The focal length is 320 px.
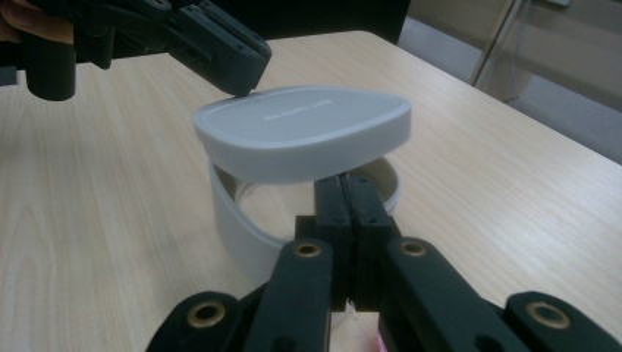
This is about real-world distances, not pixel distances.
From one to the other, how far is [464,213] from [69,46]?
11.78 inches

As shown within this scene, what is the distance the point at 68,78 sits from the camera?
0.18 meters

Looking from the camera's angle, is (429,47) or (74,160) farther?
(429,47)

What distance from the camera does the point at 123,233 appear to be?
222 millimetres

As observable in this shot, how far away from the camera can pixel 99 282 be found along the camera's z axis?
0.20 m

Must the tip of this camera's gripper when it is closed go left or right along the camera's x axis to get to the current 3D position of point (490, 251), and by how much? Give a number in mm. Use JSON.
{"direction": "right", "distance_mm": 130}

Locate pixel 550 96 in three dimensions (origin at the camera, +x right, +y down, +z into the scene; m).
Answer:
(1.408, -0.468, 1.854)

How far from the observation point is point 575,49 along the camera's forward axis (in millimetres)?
1254

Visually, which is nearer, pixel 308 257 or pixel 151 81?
pixel 308 257

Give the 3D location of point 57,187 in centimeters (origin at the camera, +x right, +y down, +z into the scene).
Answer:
(-19.7, 0.9, 24.7)

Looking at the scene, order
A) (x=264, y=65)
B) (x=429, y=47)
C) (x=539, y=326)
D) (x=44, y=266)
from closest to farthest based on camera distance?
(x=539, y=326)
(x=264, y=65)
(x=44, y=266)
(x=429, y=47)

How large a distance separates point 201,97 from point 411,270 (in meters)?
0.35

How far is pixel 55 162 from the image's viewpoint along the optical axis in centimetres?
26.6

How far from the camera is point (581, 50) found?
124.2 cm

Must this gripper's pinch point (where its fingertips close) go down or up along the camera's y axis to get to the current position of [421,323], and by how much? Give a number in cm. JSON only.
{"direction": "down", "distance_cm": 1.8}

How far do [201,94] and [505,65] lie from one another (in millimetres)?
1660

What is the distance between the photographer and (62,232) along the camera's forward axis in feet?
0.71

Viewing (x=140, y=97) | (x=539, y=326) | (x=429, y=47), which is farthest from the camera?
(x=429, y=47)

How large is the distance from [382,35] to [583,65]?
815 mm

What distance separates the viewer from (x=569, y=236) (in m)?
0.27

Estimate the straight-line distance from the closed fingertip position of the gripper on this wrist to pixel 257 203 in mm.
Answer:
154

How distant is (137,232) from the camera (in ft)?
0.74

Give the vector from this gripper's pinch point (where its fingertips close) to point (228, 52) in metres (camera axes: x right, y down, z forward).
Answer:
(-0.045, -0.061, 0.026)

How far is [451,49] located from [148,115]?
7.464ft

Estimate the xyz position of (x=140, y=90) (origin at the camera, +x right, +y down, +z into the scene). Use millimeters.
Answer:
(-195, -98, 363)

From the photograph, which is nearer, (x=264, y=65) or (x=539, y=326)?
(x=539, y=326)

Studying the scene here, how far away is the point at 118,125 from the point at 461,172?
0.34 meters
